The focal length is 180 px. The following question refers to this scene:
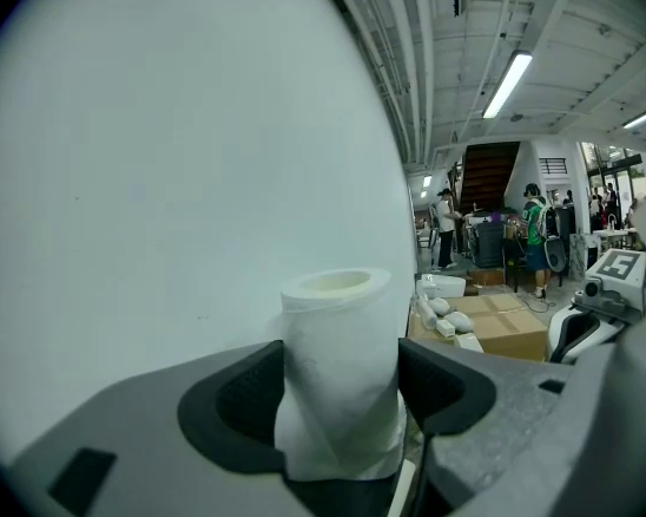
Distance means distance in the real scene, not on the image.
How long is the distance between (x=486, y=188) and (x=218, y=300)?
5658 mm

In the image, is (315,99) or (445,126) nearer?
(315,99)

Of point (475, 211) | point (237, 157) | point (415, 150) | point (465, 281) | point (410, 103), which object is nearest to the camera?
point (237, 157)

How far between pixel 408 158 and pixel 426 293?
2.958m

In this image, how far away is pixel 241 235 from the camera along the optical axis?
11.2 centimetres

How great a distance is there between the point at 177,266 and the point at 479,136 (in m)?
4.513

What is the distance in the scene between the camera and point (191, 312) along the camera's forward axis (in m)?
0.080

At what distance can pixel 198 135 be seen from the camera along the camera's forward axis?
0.083 m

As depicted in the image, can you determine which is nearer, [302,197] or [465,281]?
[302,197]

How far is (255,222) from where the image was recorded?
0.402 ft

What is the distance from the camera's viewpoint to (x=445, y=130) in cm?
237.3

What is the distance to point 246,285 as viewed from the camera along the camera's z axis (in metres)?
0.113

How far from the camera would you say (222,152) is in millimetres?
99

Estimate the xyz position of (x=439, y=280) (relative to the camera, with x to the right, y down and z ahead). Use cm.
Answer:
(159.4, 30.7, 215.2)

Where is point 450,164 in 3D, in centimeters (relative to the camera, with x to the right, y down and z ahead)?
(331.0, -247.3, 365.3)

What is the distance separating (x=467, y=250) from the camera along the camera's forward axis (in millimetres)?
3726

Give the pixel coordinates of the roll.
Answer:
(338,358)

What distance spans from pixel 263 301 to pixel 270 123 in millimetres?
154
